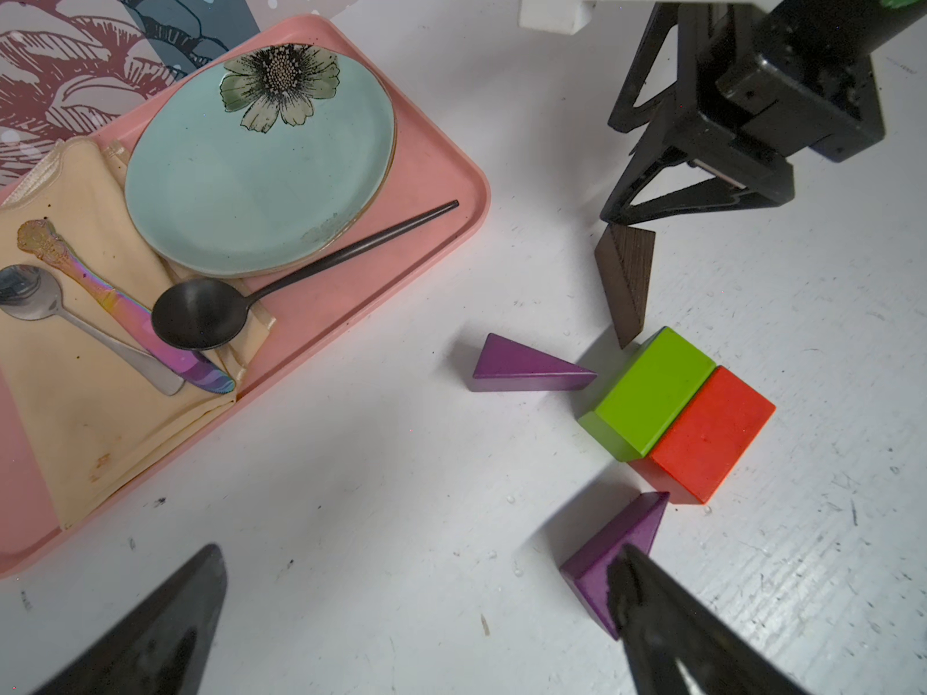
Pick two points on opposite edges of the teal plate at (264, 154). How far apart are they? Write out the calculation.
Physical size ~ 19.7 cm
Opposite edges: (164, 257), (358, 63)
Size in pixels = sqrt((358 - 164)**2 + (257 - 63)**2) = 274 px
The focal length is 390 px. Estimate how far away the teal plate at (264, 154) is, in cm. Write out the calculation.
Distance = focal length * physical size / size in pixels = 390 * 19.7 / 274 = 28.0 cm
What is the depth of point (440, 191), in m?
0.280
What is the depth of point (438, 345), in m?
0.244
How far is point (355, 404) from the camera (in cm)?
23.7
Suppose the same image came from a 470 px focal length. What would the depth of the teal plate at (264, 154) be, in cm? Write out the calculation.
Distance = focal length * physical size / size in pixels = 470 * 19.7 / 274 = 33.8 cm
